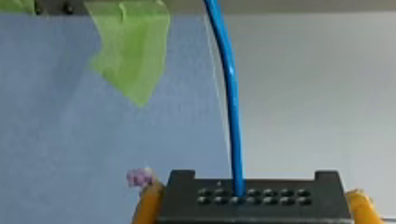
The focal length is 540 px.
Depth reading at point x=69, y=170?
A. 75.6 centimetres
B. 39.6 centimetres
A. 75.6 centimetres
Out of point x=60, y=76 and point x=303, y=159, which is closer in?
A. point x=60, y=76
B. point x=303, y=159
A. point x=60, y=76
Based on this photo, what's the distance between point x=107, y=149 and point x=387, y=132?
A. 365.0 centimetres
B. 43.6 centimetres
C. 179.8 centimetres
D. 88.6 centimetres
B. 43.6 centimetres
how far away is point x=387, y=132 from the camera in this shot
A. 305.9 centimetres
B. 160.9 centimetres
C. 44.5 centimetres
D. 84.6 centimetres
D. 84.6 centimetres
